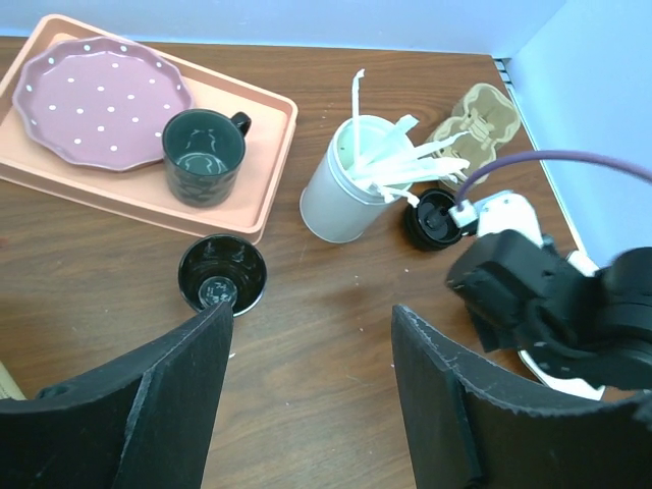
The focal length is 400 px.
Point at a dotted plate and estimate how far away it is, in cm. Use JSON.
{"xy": [101, 97], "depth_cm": 50.1}
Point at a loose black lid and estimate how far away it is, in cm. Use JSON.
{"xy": [433, 222], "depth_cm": 59.8}
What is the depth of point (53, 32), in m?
0.51
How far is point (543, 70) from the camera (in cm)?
81.7
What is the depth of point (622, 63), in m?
0.68
